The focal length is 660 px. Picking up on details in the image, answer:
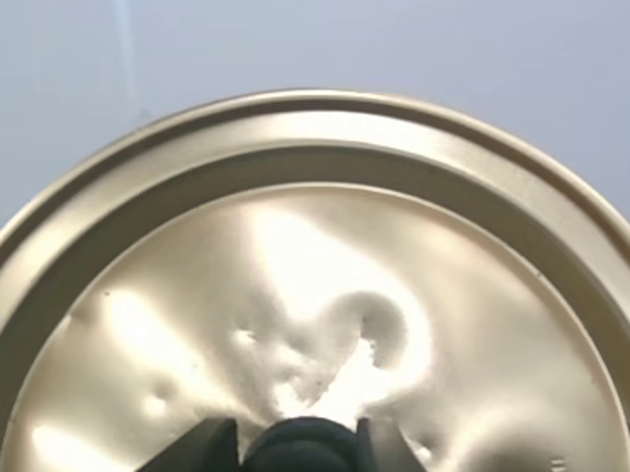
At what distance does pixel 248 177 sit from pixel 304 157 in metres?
0.015

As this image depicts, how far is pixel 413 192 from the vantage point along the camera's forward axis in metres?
0.157

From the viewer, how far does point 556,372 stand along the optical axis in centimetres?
14.6

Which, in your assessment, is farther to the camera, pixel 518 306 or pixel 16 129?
pixel 16 129

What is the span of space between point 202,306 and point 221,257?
12mm

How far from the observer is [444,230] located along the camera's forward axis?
0.156 metres

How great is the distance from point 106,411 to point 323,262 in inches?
2.41

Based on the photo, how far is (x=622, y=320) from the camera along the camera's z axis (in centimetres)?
14.1

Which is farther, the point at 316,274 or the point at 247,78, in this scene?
the point at 247,78

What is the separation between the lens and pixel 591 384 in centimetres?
14.5

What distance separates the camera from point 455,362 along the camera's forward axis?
14.8 centimetres

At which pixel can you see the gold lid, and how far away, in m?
[325, 286], 0.153 m

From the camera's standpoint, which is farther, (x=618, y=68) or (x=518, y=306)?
(x=618, y=68)

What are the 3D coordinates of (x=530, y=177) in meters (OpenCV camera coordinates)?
(0.049, -0.013, 0.148)

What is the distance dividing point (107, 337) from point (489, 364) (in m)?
0.089

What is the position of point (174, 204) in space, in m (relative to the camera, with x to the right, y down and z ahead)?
(-0.033, -0.007, 0.162)

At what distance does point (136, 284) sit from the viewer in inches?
6.33

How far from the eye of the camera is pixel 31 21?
464 mm
